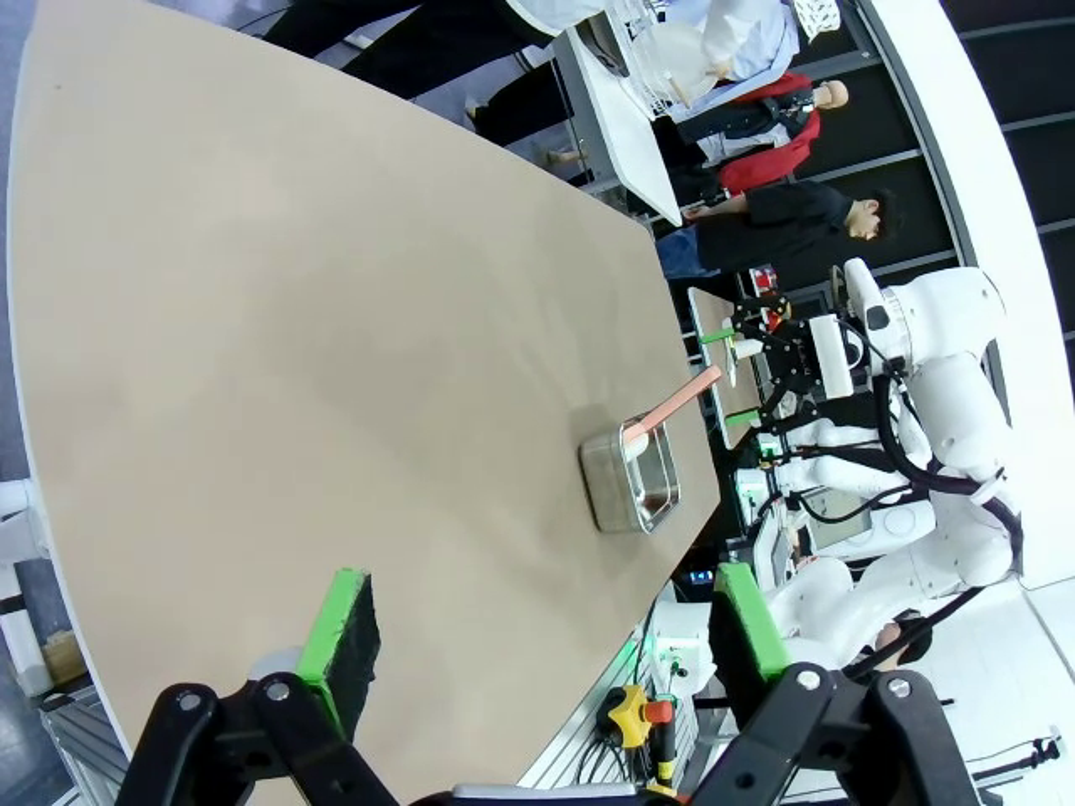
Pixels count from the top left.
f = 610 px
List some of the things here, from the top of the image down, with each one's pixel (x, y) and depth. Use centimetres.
white table: [612, 126]; 127.1 cm
red jacket: [738, 175]; 281.2 cm
white table: [281, 321]; 34.3 cm
pink spatula: [697, 385]; 66.0 cm
metal container: [637, 494]; 63.1 cm

